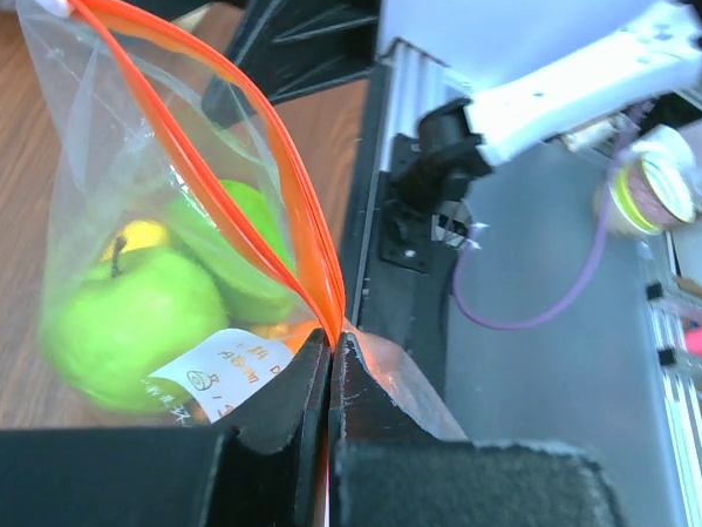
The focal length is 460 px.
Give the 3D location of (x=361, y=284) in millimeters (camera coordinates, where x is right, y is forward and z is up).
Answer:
(12, 520, -24)

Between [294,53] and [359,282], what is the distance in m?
0.359

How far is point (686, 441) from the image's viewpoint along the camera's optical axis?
2.162 feet

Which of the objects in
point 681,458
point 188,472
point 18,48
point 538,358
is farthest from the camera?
point 681,458

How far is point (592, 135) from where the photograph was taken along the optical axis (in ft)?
2.676

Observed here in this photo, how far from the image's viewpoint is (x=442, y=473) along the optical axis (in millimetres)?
33

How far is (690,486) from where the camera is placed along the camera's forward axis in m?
0.628

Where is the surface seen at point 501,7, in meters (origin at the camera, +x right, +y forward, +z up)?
(0.216, 0.648, 0.368)

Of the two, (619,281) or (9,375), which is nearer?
(9,375)

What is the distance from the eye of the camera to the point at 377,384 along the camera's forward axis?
102 mm

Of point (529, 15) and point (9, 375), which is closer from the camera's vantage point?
point (9, 375)

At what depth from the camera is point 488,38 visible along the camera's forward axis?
0.693 metres

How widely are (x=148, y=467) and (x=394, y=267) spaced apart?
51.6 cm

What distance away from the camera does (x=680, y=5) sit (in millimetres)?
372

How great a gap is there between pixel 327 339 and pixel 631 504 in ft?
2.066

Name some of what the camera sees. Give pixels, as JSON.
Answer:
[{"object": "zipper", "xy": [229, 130]}]

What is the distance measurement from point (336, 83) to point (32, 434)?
0.191 metres

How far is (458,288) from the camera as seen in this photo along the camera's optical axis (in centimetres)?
57.3
